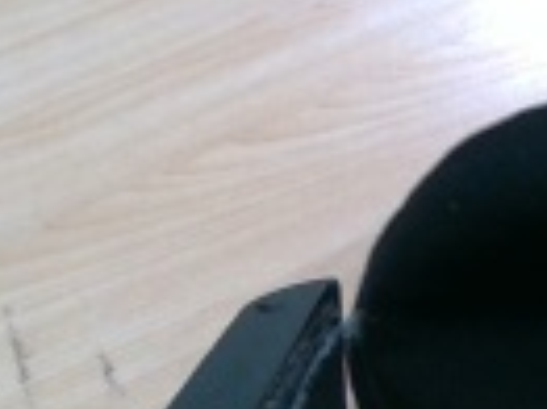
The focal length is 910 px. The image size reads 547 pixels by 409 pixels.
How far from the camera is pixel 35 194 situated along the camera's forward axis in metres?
0.306

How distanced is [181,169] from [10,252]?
5.5 cm

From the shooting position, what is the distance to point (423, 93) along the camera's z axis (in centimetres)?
29.8

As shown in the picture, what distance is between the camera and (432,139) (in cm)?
28.2

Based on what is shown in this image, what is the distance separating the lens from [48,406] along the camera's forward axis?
0.247 meters

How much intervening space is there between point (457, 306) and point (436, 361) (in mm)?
11

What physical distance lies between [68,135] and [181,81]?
0.041 meters

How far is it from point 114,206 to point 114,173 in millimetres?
15

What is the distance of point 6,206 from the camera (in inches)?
11.99

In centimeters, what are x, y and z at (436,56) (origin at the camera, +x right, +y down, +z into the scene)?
(5.6, -5.0, 31.0)

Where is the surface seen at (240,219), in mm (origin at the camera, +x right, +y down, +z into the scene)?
(-8, 5, 278)

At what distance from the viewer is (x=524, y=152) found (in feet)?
0.488

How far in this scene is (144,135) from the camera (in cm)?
31.4

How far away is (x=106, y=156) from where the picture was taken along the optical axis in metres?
0.311

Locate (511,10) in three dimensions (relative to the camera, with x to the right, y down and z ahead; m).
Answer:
(0.085, -0.069, 0.319)

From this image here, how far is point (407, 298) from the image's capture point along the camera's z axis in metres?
0.171
